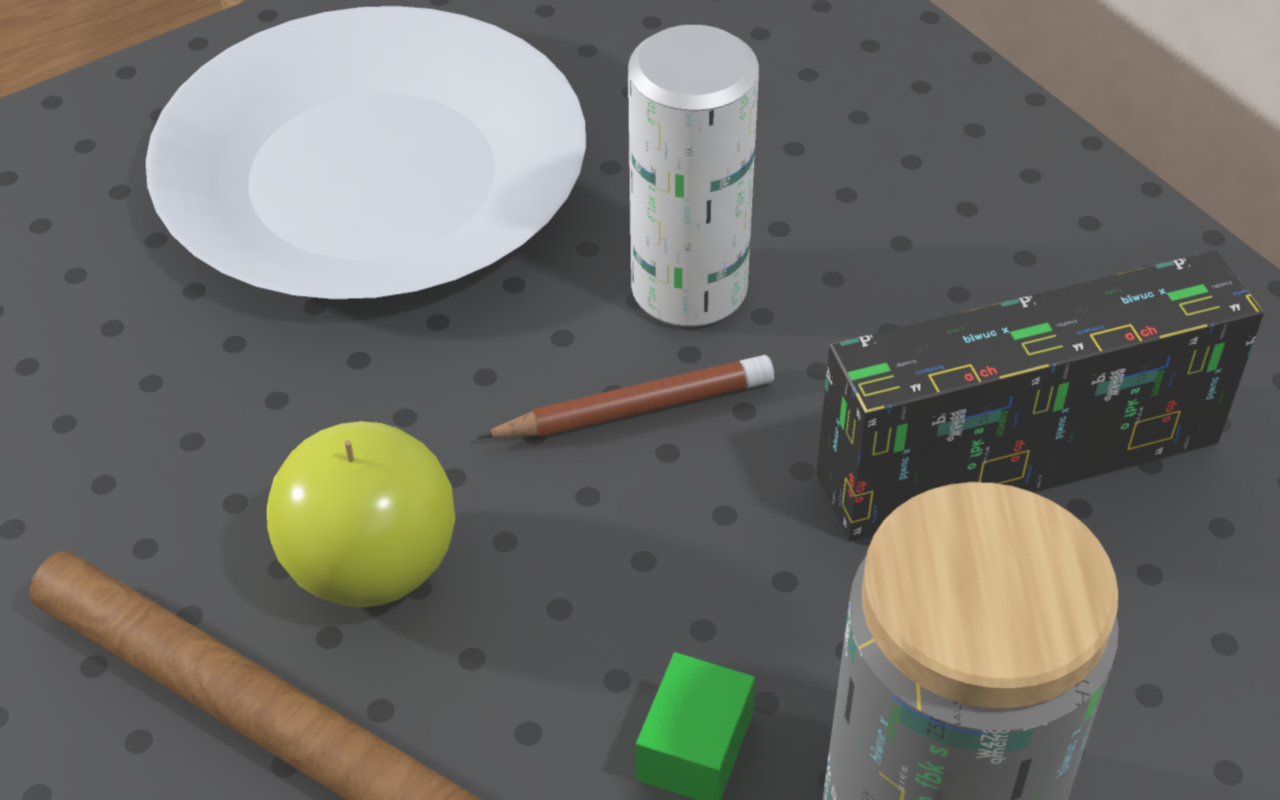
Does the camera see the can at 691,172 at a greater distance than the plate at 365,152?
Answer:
No
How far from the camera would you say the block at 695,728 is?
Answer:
The picture puts the block at 695,728 at a depth of 68.3 centimeters.
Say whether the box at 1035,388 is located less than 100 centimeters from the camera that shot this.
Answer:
Yes
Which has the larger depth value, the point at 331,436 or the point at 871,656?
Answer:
Between the point at 331,436 and the point at 871,656, the more distant from the lens is the point at 331,436.
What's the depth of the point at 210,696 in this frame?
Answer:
The camera depth at the point at 210,696 is 70.1 centimeters.
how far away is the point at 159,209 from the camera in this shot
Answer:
In this image, the depth of the point at 159,209 is roughly 86.9 centimeters.
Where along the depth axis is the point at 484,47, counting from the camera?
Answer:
The distance from the camera to the point at 484,47 is 95.3 centimeters.
